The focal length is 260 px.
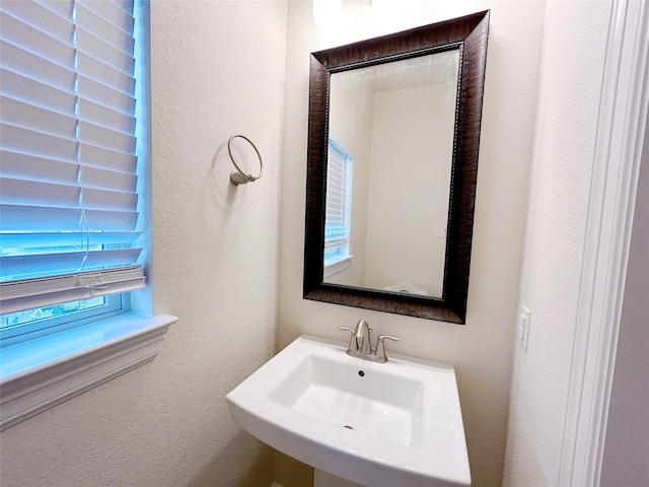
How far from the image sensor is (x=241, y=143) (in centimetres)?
99

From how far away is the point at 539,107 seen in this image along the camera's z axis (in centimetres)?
83

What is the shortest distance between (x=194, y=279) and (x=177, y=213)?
211mm

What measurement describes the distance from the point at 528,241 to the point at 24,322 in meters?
1.33

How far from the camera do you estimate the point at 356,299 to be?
1.11m

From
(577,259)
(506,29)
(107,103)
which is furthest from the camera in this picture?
(506,29)

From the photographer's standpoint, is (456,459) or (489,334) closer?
(456,459)

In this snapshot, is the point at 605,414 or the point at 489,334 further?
the point at 489,334

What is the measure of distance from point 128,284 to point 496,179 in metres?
1.16

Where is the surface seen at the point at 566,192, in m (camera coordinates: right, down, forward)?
(0.55, -0.12, 0.61)

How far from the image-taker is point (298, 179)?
3.95 feet

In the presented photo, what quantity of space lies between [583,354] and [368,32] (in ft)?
3.99

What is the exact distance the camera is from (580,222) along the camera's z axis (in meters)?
0.52

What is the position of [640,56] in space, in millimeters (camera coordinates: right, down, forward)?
(457, -271, 383)

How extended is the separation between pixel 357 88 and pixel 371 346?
107 centimetres

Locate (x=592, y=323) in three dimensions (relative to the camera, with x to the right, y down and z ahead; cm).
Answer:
(45, 13, 45)

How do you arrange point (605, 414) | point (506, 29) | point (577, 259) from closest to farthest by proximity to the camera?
point (605, 414) → point (577, 259) → point (506, 29)

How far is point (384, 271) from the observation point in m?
1.07

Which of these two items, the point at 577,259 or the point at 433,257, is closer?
the point at 577,259

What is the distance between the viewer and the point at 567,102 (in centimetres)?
63

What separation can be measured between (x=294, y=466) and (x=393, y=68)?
70.1 inches

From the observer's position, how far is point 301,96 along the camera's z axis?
1180 mm

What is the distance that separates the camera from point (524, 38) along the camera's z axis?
0.86m
